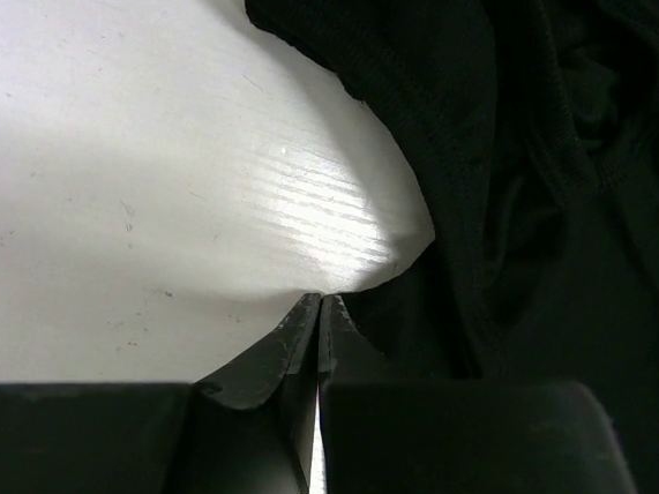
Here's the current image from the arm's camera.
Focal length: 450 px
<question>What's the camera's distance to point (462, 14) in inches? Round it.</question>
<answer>~5 inches.</answer>
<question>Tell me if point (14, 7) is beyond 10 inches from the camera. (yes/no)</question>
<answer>No.</answer>
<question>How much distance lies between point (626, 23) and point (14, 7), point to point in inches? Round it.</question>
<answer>~8 inches.</answer>
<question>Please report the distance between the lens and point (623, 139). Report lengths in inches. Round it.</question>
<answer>~6 inches.</answer>
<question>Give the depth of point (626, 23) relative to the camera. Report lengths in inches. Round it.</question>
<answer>~6 inches.</answer>
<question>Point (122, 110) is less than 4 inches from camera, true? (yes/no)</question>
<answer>No.</answer>
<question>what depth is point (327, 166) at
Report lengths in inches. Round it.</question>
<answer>~6 inches.</answer>
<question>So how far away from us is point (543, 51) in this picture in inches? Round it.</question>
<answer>~5 inches.</answer>
